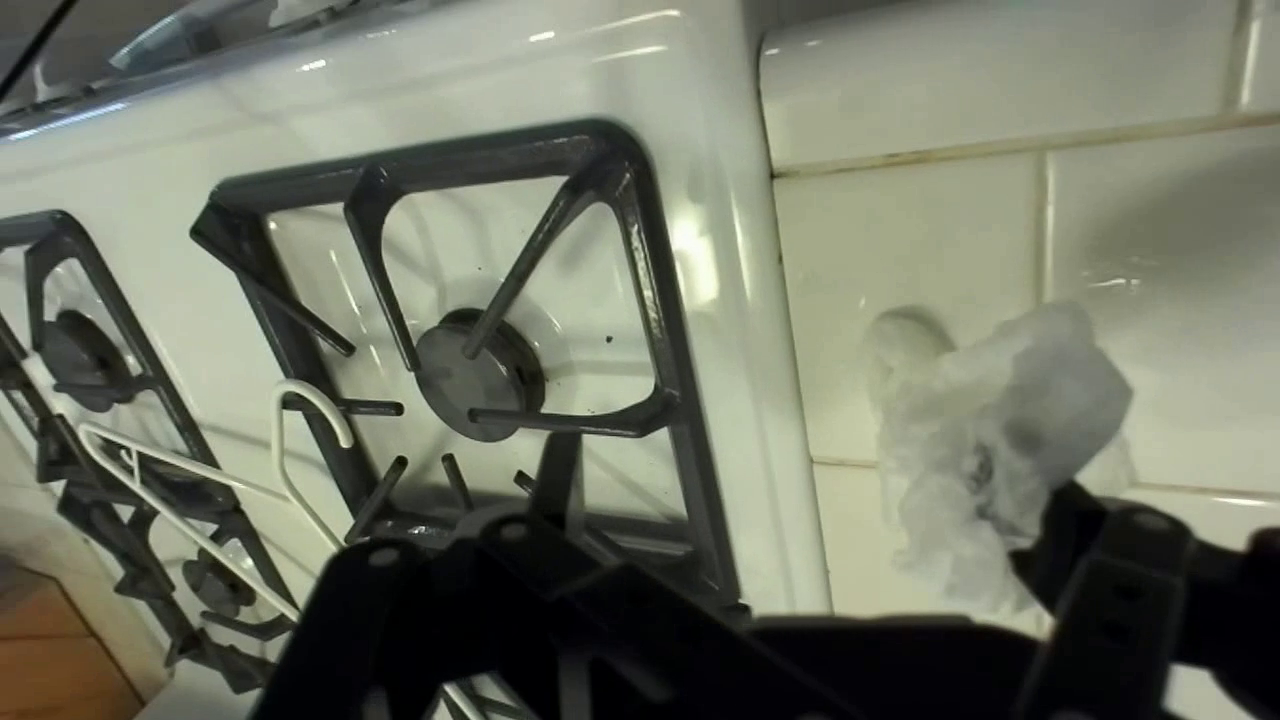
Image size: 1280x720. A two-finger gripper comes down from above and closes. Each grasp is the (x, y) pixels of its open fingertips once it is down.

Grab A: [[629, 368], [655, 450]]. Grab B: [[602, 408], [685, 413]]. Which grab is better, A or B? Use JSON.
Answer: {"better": "A", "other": "slips"}

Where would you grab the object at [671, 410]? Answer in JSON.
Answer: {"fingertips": [[633, 375], [660, 445]]}

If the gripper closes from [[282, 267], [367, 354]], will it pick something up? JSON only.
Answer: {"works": false, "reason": "slips"}

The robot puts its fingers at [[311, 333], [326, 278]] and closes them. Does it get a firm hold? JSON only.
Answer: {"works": true}

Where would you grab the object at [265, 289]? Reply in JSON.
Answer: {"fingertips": [[271, 314], [306, 255]]}

